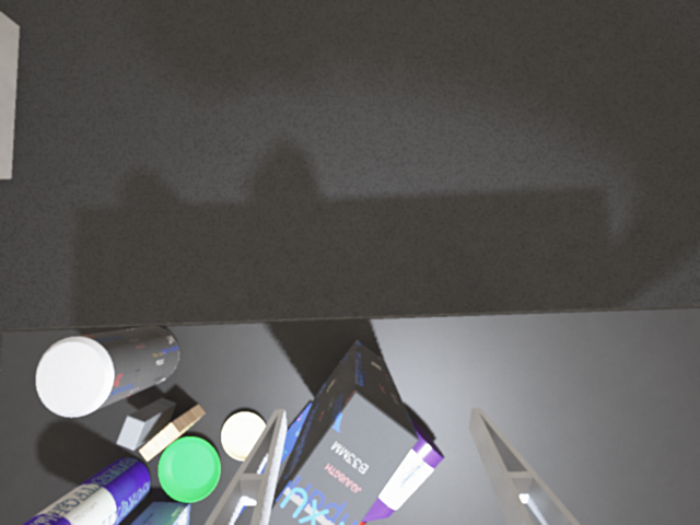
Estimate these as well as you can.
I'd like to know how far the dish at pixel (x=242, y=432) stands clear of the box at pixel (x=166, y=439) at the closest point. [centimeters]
3
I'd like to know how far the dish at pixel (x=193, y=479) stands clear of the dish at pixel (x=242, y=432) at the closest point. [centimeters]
1
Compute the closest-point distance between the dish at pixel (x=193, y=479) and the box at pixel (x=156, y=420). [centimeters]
2
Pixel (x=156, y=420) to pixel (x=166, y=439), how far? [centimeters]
4
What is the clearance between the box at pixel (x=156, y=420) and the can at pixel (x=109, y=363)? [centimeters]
2
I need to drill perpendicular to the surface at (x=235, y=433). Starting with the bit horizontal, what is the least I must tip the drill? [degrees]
89
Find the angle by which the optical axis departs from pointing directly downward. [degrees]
5
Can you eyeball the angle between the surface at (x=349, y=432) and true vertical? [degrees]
90
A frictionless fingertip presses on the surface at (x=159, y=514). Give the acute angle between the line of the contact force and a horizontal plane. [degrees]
0
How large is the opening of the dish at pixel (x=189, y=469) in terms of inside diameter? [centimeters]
7
